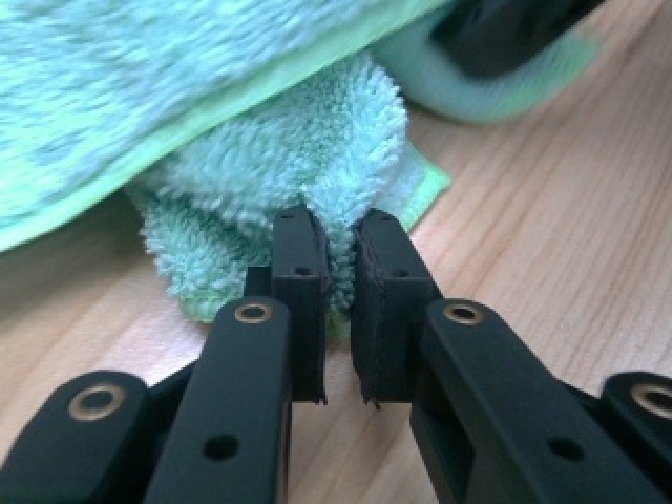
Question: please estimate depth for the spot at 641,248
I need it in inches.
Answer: Somewhere near 5.2 in.

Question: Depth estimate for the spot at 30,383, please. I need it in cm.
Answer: Close to 10.2 cm.

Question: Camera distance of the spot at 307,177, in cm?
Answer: Around 10.2 cm.

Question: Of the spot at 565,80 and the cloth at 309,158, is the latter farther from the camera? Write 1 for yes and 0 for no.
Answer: 0

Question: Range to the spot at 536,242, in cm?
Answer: About 13.1 cm from the camera.

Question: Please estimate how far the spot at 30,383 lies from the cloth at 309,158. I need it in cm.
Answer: Close to 8.4 cm.

